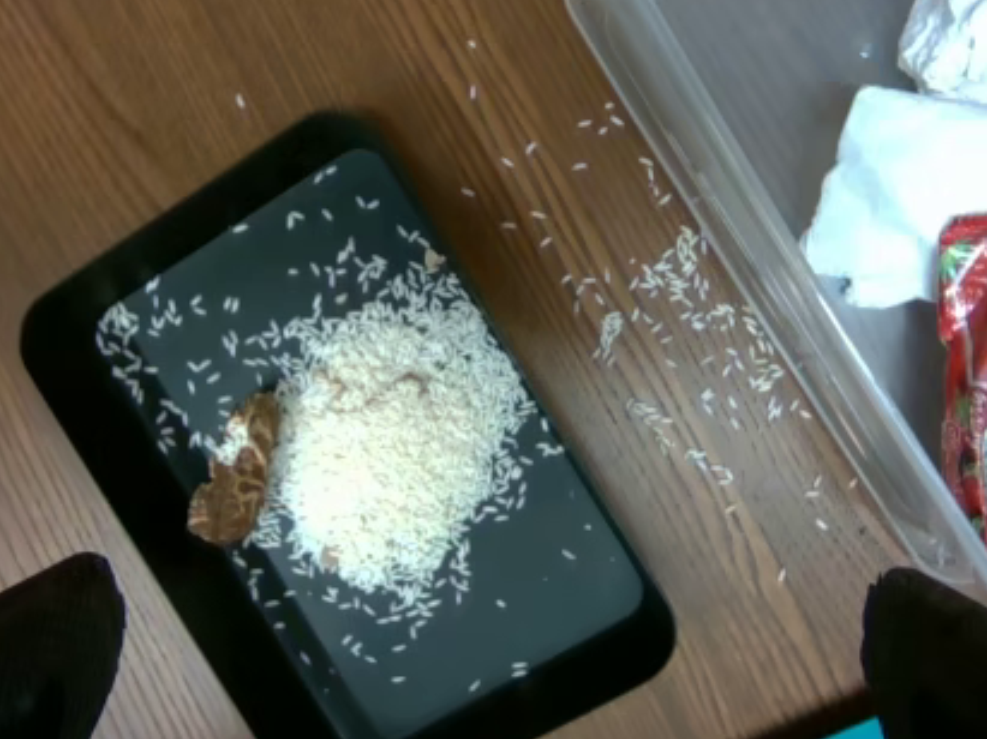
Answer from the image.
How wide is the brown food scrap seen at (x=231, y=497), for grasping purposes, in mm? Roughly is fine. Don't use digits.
twenty-six millimetres

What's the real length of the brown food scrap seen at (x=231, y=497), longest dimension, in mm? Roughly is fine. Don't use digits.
seventy millimetres

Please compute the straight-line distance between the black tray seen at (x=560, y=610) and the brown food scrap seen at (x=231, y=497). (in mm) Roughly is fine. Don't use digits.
one hundred fifty-eight millimetres

